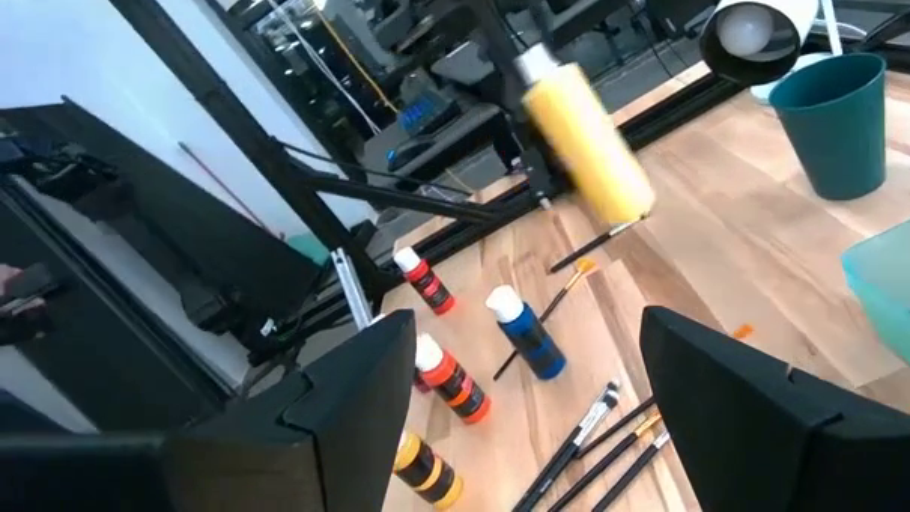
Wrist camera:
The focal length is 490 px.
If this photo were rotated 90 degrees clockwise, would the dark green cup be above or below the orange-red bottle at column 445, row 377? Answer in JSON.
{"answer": "below"}

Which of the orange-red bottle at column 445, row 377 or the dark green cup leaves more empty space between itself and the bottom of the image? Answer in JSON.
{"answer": "the dark green cup"}

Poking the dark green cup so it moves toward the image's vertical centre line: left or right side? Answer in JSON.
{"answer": "right"}

